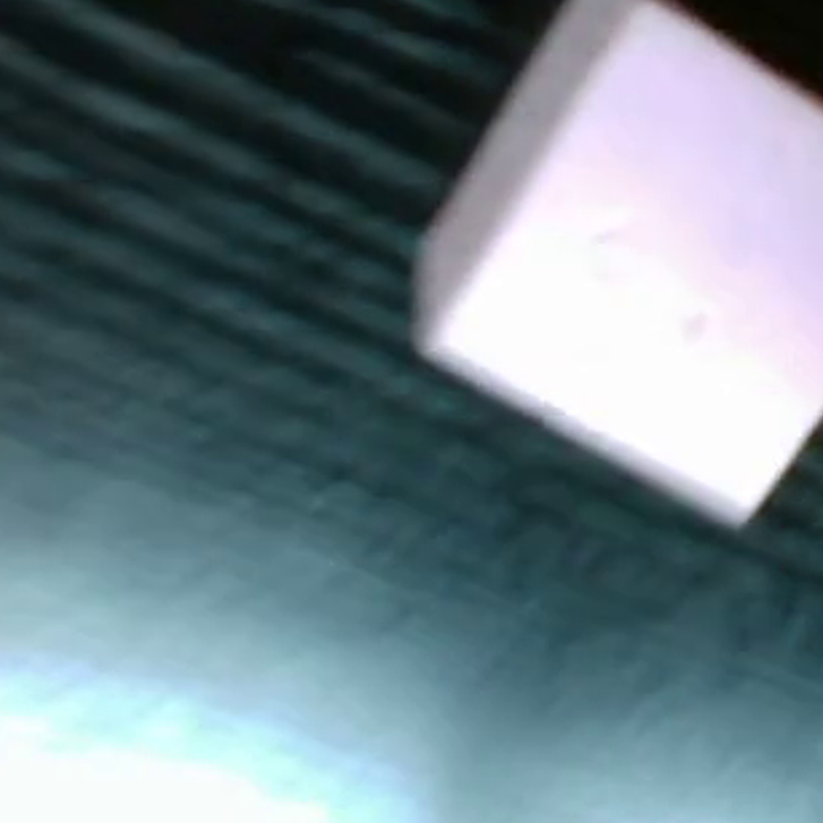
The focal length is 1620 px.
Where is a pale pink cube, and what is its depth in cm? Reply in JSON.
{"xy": [671, 250], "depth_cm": 15.7}
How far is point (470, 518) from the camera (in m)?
0.206
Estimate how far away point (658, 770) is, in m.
0.223
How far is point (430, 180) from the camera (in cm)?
18.8
